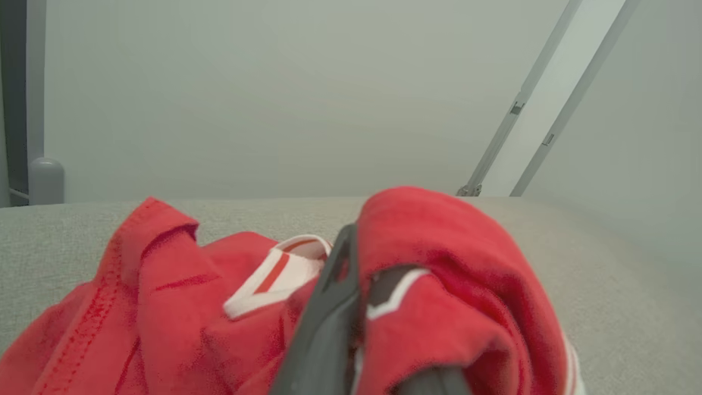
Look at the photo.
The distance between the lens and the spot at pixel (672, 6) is 760mm.
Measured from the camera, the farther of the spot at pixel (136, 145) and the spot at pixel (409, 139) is the spot at pixel (409, 139).
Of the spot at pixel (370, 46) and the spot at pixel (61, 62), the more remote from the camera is the spot at pixel (370, 46).
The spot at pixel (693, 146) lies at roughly 729mm from the camera.
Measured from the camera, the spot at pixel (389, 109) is 816mm away.
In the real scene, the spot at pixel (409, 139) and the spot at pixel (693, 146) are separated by 607mm, point to point.
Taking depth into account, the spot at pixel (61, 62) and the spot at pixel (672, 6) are 1119mm apart.
